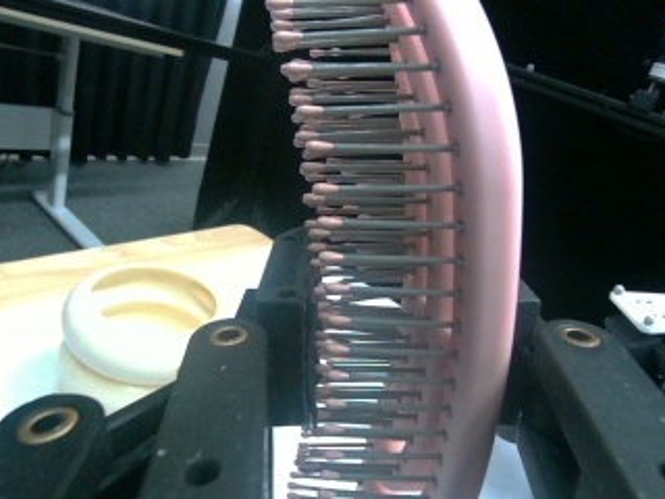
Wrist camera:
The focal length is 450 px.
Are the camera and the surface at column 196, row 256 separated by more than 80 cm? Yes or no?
no
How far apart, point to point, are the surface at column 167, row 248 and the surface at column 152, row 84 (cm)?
194.6 cm
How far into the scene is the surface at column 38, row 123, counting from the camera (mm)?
1547 mm
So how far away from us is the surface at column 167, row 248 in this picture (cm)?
57.9 cm
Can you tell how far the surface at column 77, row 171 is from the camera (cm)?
209.0 cm
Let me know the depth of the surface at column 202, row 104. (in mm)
2518 mm
